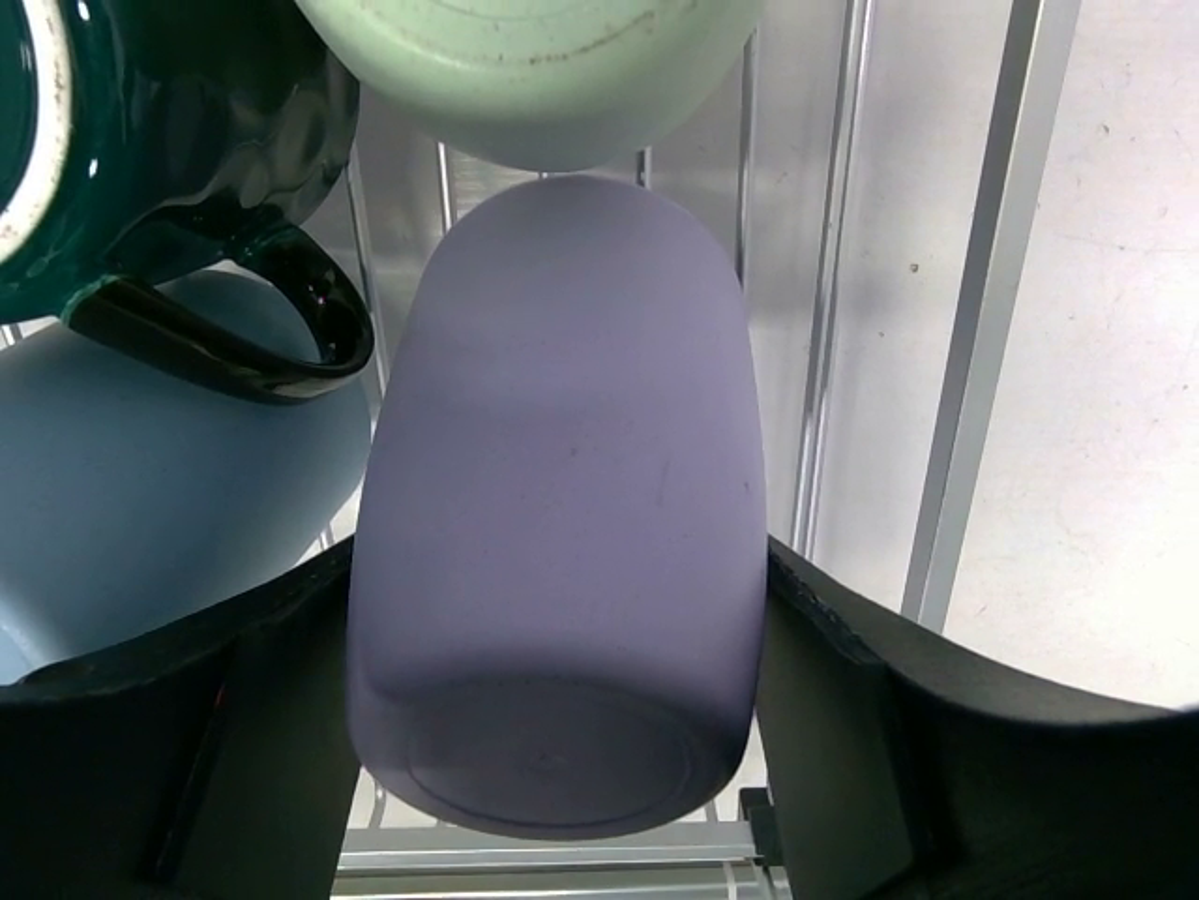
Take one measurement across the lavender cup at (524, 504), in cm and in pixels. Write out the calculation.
Physical size ≈ 5.9 cm
Edge pixels: (364, 493), (764, 522)
Size in the image = √((764 - 364)² + (522 - 493)²) = 401 px
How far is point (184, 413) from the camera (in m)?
0.134
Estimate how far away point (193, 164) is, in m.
0.107
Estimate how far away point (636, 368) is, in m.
0.107
